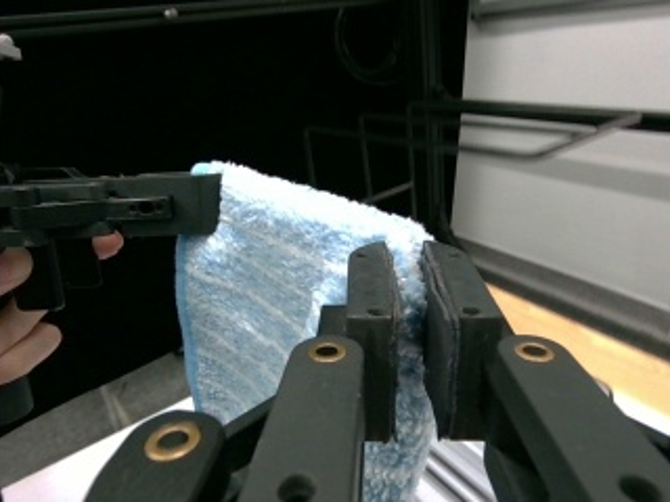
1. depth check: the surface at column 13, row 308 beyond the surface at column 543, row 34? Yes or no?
No
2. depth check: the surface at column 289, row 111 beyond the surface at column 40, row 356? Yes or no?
Yes
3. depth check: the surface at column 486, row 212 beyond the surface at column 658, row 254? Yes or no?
Yes
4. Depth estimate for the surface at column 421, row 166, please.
Around 151 cm
